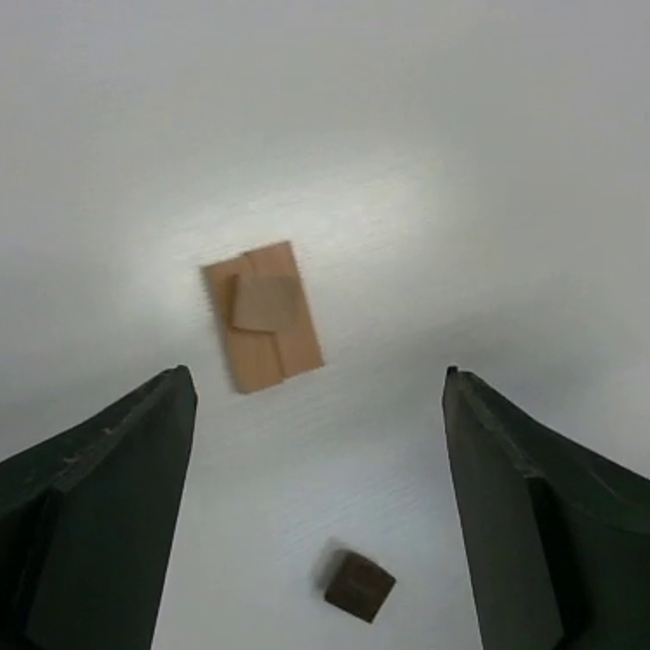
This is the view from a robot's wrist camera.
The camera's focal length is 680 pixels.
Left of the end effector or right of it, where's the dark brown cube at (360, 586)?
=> That's right.
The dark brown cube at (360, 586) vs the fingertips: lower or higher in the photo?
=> In the photo, the dark brown cube at (360, 586) appears lower than the fingertips.
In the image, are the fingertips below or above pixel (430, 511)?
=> The fingertips appear above pixel (430, 511) in the image.
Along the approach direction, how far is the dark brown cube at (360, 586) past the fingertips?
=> 4 centimeters along the approach axis.
